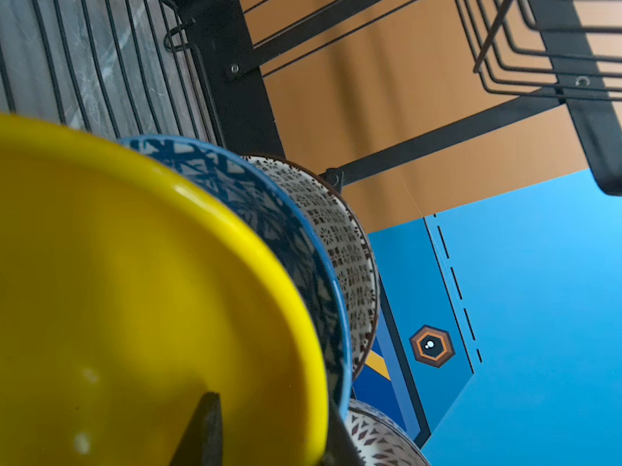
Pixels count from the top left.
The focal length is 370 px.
Is the dish rack located at (91, 9) on the gripper's right or left side?
For the dish rack located at (91, 9), it's left.

How far forward along the tool axis does the black-patterned white bowl located at (338, 229) sit relative to the gripper's fingertips?
I'd say 7.1 centimeters.

How big a vertical shift, in the gripper's own frame, aims the gripper at the black-patterned white bowl located at (338, 229)?
You need 0.9 centimeters up.

How far is the dish rack located at (91, 9) from where the picture was taken?
Its depth is about 23.3 centimeters.

